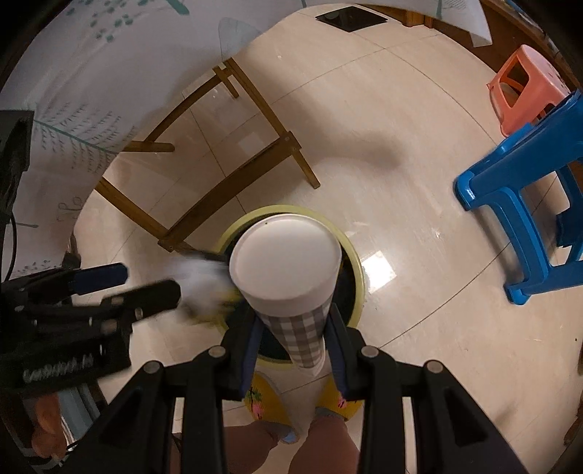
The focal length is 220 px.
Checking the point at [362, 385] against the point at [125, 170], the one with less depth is the point at [362, 385].
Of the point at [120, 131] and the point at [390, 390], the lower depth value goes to the point at [390, 390].
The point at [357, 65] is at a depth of 551 millimeters.
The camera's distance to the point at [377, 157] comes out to 514 millimeters.
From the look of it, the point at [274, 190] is 585 millimeters from the camera.
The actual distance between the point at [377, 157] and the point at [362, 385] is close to 570 millimeters.
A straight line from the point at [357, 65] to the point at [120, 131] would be 790 millimeters long.
